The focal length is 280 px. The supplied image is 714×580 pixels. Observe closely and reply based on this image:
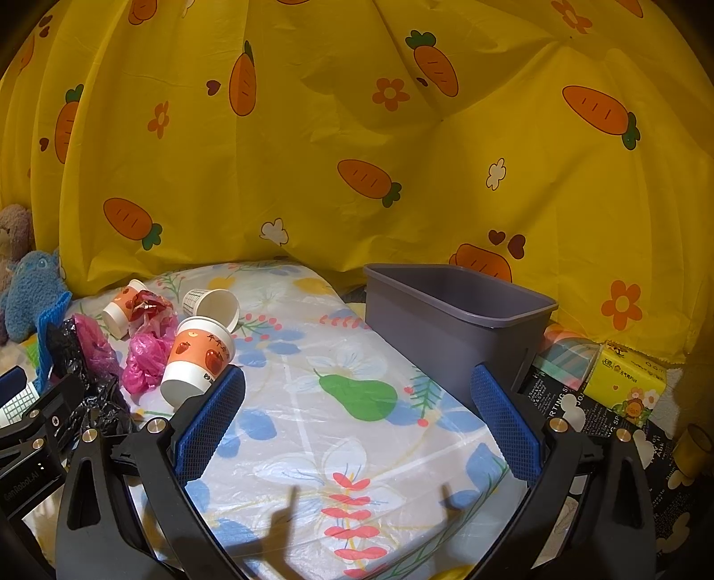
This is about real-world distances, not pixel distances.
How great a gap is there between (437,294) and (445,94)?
1.502 feet

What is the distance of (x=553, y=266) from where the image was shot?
1.384ft

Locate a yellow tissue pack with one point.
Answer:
(629, 379)

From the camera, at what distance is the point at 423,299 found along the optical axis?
11.12 inches

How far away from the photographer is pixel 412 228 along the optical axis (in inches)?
26.77

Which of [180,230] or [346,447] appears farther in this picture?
[180,230]

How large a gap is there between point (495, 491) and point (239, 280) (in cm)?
50.0

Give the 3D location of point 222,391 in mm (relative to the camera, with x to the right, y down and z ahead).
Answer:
(-47, 35, 85)

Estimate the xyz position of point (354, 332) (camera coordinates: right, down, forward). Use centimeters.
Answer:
(-0.1, 5.5, 37.1)

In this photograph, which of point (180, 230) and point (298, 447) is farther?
point (180, 230)

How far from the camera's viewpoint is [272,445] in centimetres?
19.9

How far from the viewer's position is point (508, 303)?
1.351 ft

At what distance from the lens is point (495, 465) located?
17.5 centimetres

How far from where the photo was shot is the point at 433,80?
45.9 cm

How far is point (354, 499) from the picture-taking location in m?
0.157

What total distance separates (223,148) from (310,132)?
0.712 ft

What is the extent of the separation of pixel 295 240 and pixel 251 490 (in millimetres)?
480

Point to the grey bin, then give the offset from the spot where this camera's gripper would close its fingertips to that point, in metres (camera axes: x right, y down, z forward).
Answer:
(454,321), offset (0.095, -0.008, 0.124)

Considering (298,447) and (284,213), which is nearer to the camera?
(298,447)
